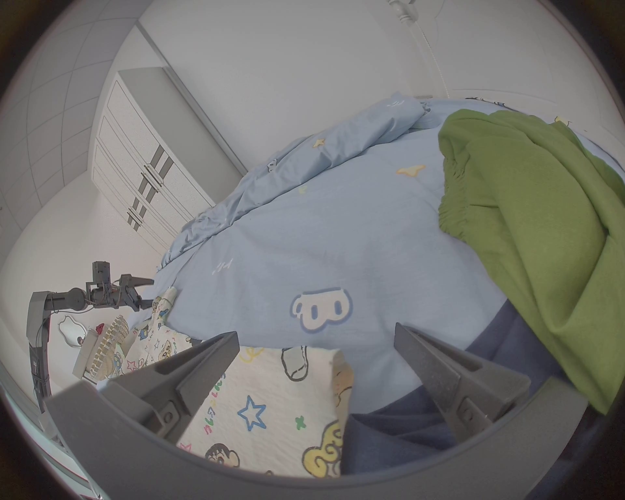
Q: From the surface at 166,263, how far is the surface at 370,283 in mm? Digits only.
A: 1209
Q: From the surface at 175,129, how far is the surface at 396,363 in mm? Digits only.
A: 1665
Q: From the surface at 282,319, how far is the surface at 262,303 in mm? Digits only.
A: 36
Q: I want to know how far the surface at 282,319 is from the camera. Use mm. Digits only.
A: 135
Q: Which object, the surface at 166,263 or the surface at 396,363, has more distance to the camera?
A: surface at 166,263
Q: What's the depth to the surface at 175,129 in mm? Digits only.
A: 885
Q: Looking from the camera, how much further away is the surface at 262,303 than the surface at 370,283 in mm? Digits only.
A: 45
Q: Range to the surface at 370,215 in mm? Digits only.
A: 169
